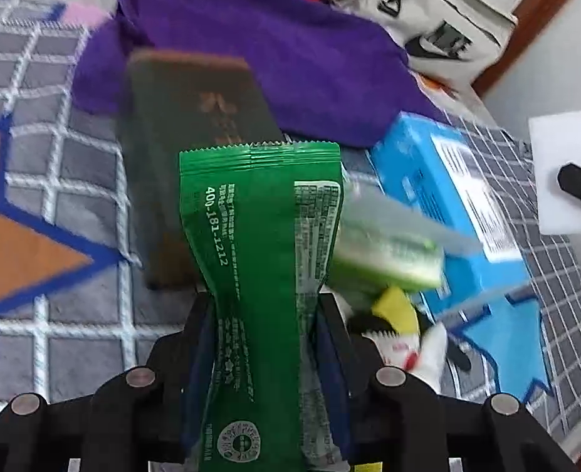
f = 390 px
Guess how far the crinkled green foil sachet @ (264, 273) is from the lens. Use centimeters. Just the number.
10.4
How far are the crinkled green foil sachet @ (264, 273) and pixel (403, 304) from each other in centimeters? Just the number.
12.6
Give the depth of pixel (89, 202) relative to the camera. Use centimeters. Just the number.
18.7
